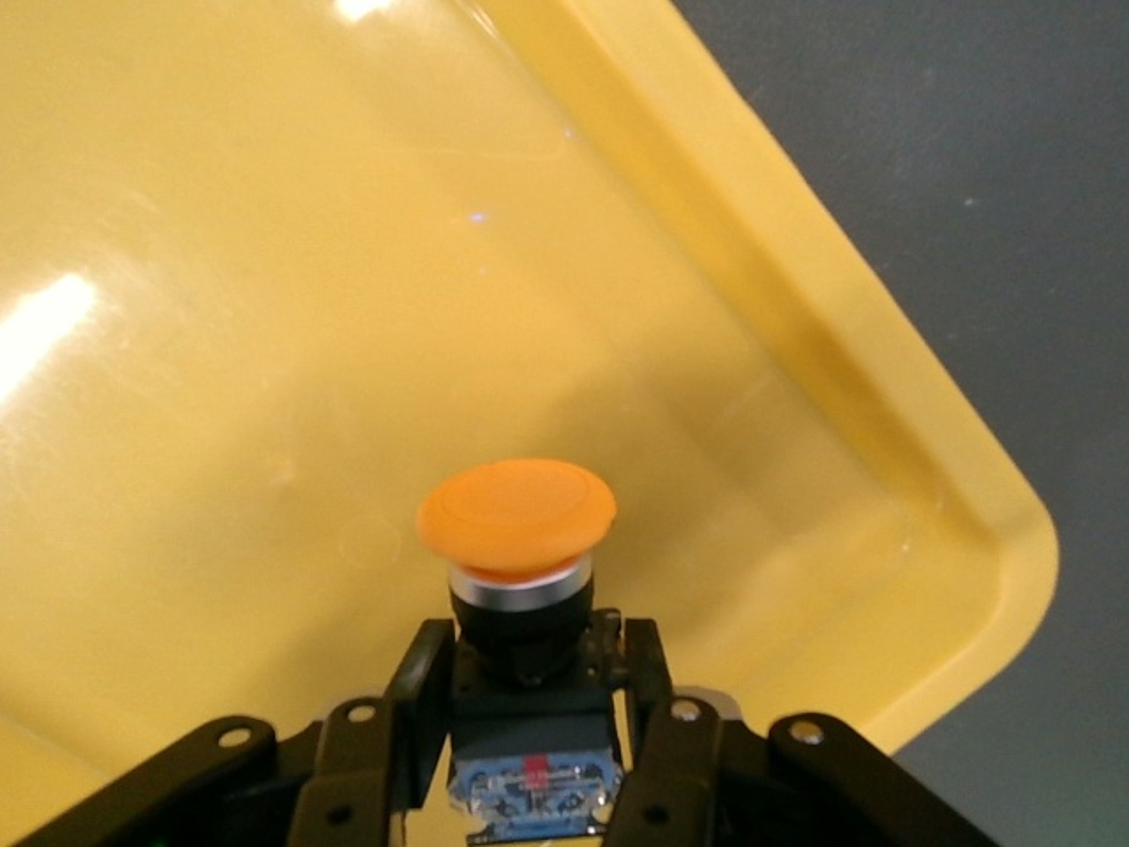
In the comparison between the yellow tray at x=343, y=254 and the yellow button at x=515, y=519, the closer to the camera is the yellow button.
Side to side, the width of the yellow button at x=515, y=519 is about 0.039 m.
